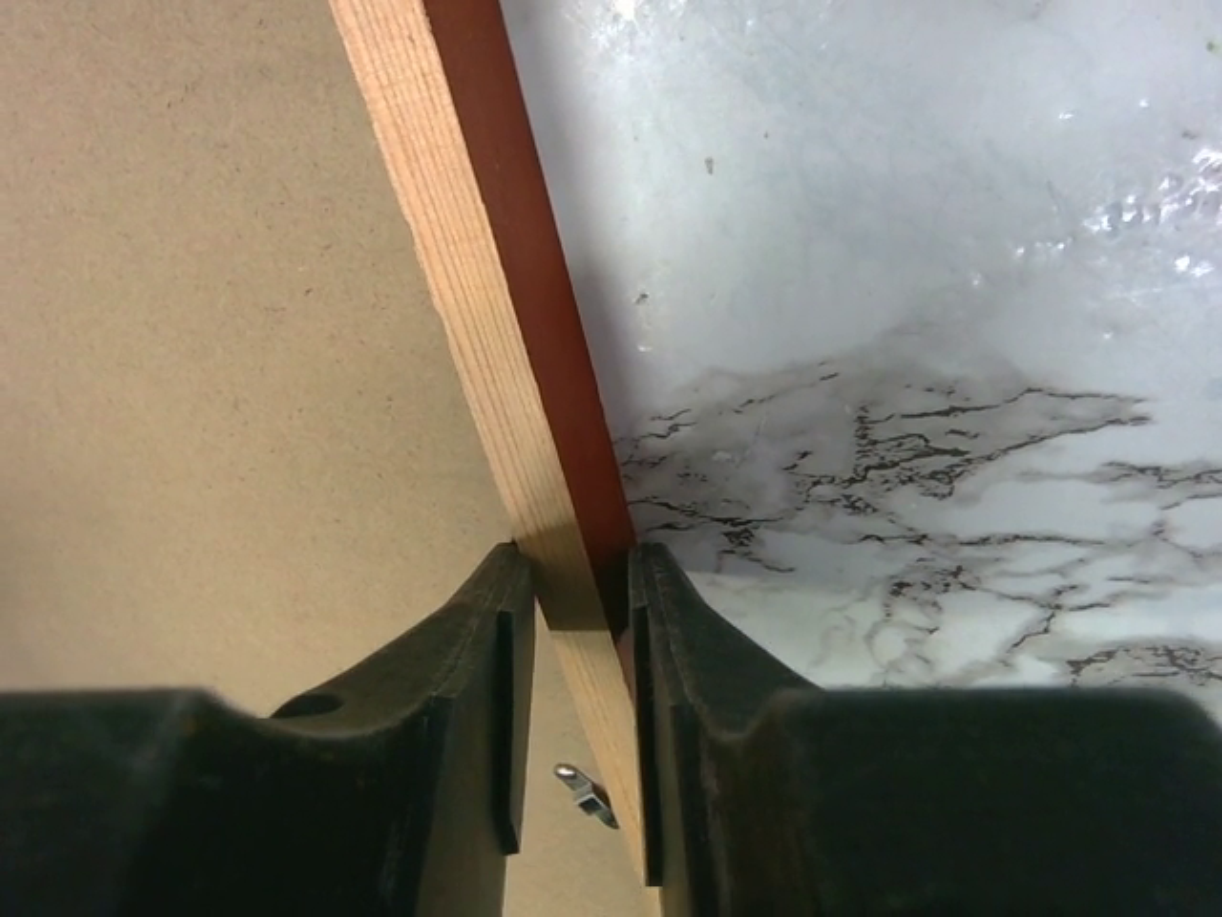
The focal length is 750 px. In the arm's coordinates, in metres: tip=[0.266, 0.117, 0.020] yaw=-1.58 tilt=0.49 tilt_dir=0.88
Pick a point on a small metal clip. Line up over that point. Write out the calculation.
Small metal clip: at (583, 791)
Where the gripper would land: (585, 561)
Error right in the image ≈ -0.004 m
Error up in the image ≈ -0.081 m
Image right, in the arm's axes = (cos(yaw), sin(yaw)) = (cos(-1.58), sin(-1.58)) = (-0.009, -1.000)
Image up, in the arm's axes = (-sin(yaw), cos(yaw)) = (1.000, -0.009)
Move = error right × image right + error up × image up = -0.004 × (-0.009, -1.000) + (-0.081) × (1.000, -0.009) = (-0.081, 0.005) m
New position = tip + move = (0.266, 0.117) + (-0.081, 0.005) = (0.185, 0.122) m
Distance to move = √((-0.081)² + 0.005²) = 0.081 m
Lined up already (within 0.02 m)? 0.081 ≥ 0.02, so no
